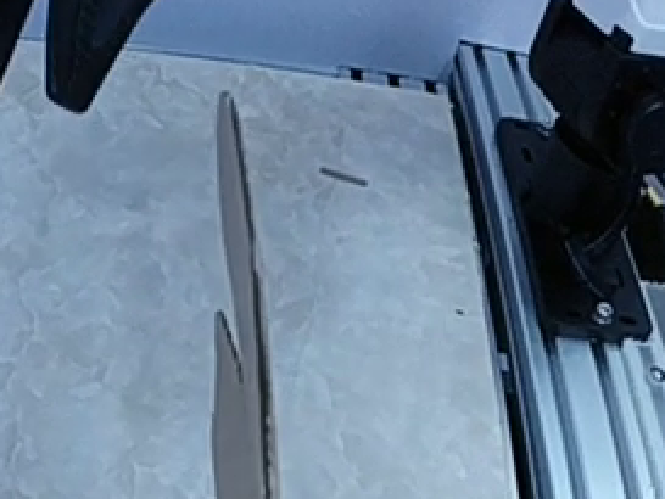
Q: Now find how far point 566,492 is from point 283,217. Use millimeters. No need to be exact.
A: The estimated distance from point 566,492 to point 283,217 is 222 mm.
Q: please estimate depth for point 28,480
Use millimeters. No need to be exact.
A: The range from the camera to point 28,480 is 344 mm.
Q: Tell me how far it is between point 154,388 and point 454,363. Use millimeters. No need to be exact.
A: A string stretched from point 154,388 to point 454,363 would measure 154 mm.
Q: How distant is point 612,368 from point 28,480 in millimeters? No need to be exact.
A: The distance from point 28,480 to point 612,368 is 309 mm.
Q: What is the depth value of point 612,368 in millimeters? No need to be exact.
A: The camera depth at point 612,368 is 457 mm.
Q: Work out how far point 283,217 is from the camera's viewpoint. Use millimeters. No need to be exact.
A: The distance from the camera to point 283,217 comes out to 500 mm.
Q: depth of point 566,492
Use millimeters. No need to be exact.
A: The distance from the camera to point 566,492 is 393 mm.
